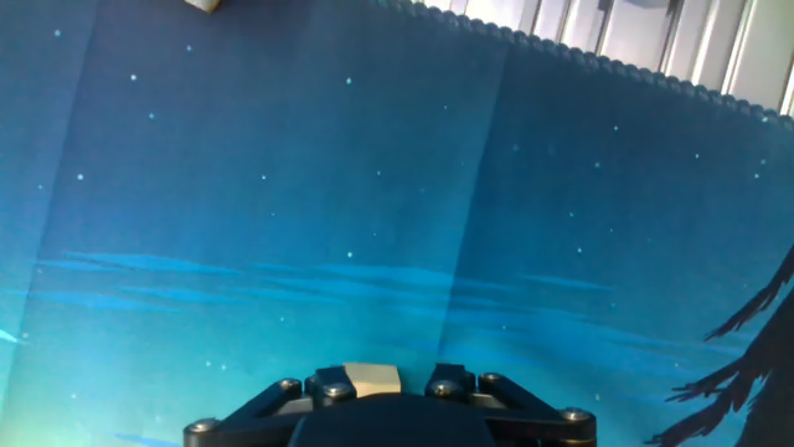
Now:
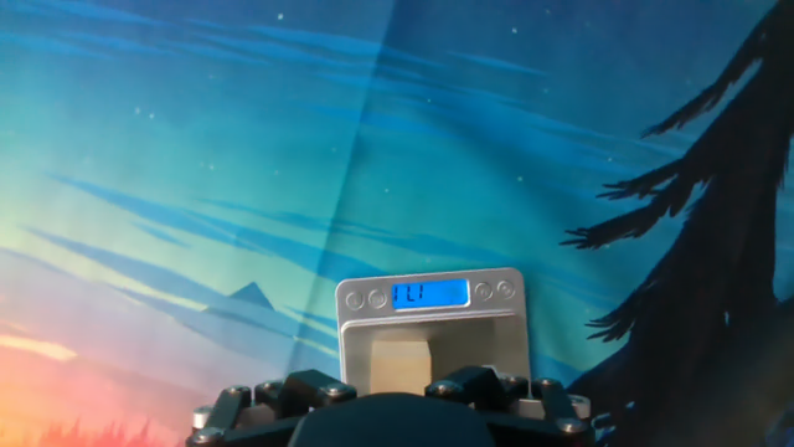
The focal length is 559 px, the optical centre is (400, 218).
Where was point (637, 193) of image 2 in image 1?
[702, 392]
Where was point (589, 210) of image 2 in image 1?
[661, 414]
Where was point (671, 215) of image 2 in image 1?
[735, 410]
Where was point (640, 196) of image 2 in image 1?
[706, 395]
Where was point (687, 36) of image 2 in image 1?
[742, 243]
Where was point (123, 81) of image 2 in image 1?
[192, 332]
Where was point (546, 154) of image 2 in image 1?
[617, 365]
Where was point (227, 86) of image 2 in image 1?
[300, 327]
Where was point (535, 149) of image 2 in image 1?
[607, 361]
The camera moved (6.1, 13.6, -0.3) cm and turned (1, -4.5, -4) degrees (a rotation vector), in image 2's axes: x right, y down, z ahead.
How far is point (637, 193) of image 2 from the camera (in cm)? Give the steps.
Same point in image 1: (702, 392)
Lens distortion: small
Without the rotation = (702, 392) rotated by (-1, 4.5, 4) degrees = (749, 435)
Disparity in y = 435 - 193 = 242 px
Pixels from centre = 435 - 218 = 217 px
Depth = (focal length * move down - pixels from centre * move ahead) / disparity = (559 * 13.6 - 217 * (-0.3)) / 242 = (7602.4 - (-65.1)) / 242 = 7667.5 / 242 = 31.7 cm
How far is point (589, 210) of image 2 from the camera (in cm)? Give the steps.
Same point in image 1: (661, 414)
Lens distortion: small
Without the rotation = (661, 414) rotated by (-1, 4.5, 4) degrees = (703, 453)
Disparity in y = 453 - 210 = 243 px
Pixels from centre = 453 - 218 = 235 px
Depth = (focal length * move down - pixels from centre * move ahead) / disparity = (559 * 13.6 - 235 * (-0.3)) / 243 = (7602.4 - (-70.5)) / 243 = 7672.9 / 243 = 31.6 cm
